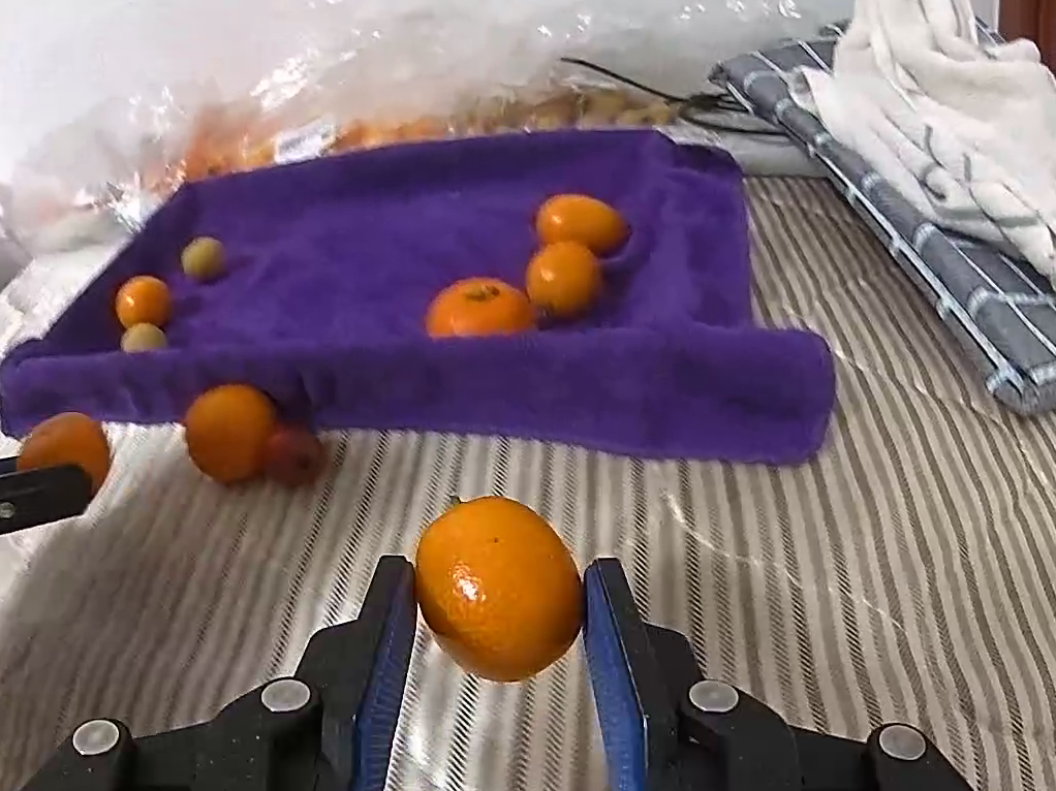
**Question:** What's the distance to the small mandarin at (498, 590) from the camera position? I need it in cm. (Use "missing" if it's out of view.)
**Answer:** Approximately 10.6 centimeters.

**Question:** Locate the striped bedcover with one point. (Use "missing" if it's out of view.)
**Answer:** (901, 590)

